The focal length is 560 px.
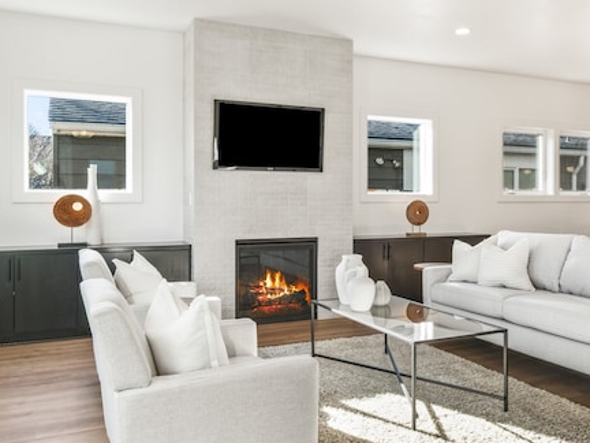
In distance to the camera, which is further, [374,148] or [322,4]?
[374,148]

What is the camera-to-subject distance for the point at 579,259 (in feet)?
13.3

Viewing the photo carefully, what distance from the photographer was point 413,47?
5.89 m

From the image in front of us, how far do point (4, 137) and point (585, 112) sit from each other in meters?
7.08

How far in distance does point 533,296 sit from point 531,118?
4.06 meters

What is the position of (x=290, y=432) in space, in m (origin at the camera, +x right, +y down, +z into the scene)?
(-0.02, 0.75, 2.00)

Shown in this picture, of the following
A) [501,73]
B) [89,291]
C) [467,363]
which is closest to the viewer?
[89,291]

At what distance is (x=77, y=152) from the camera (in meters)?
5.27

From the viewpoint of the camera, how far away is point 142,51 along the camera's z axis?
5363mm

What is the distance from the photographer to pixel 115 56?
5.28 m

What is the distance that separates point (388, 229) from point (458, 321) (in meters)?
3.20

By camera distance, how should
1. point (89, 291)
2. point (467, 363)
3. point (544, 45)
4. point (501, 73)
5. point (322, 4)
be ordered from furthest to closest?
1. point (501, 73)
2. point (544, 45)
3. point (322, 4)
4. point (467, 363)
5. point (89, 291)

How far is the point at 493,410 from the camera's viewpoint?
298cm

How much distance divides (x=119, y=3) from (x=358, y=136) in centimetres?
282

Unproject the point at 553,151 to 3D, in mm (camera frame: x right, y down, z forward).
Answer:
(3500, -951, 7372)

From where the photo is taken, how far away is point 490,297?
161 inches

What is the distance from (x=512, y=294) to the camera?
4.03 m

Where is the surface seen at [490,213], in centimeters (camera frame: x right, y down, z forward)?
(251, -10, 702)

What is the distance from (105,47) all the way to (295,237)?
8.24 feet

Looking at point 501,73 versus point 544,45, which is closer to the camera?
point 544,45

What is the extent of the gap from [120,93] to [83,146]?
606mm

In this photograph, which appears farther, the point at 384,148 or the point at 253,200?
the point at 384,148

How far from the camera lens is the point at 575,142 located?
7.67 m
